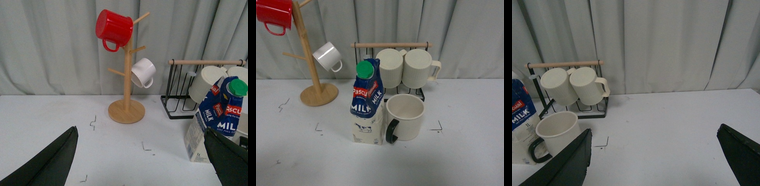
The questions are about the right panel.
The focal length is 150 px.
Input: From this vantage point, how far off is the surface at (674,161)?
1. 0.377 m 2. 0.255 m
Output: 1
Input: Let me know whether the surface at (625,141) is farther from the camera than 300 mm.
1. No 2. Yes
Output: 2
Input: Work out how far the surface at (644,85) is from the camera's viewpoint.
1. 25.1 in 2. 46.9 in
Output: 1
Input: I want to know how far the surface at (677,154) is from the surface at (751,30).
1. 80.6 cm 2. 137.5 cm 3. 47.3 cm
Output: 3
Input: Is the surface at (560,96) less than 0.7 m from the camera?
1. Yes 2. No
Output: 1
